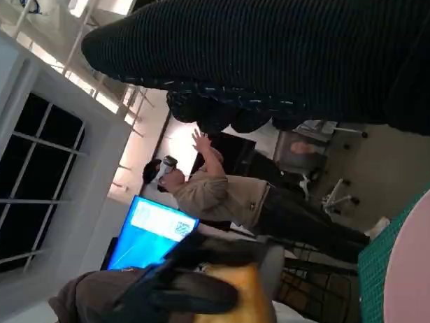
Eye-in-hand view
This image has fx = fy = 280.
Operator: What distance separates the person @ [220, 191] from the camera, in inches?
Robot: 50.6 inches
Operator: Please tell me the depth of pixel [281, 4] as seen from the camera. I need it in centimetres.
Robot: 7.3 centimetres
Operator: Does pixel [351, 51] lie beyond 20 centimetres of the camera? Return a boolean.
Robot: false
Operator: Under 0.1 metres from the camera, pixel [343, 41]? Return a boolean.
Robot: true
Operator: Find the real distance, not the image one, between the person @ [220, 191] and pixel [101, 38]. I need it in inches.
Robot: 47.8 inches
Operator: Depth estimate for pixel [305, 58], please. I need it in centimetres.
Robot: 7.2 centimetres
